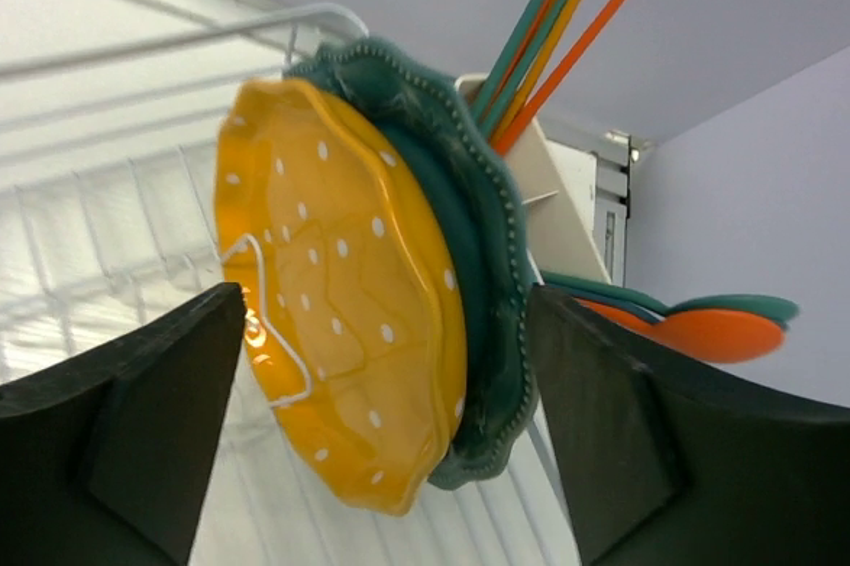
Input: Which way should a virtual pan shift the view, left or right, so that the white cutlery caddy drifts toward the centre? Format: JSON
Output: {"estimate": "right"}
Input: For the shortest reach from an image edge to the white cutlery caddy, should the arm enter from the right or left edge? Format: JSON
Output: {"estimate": "right"}
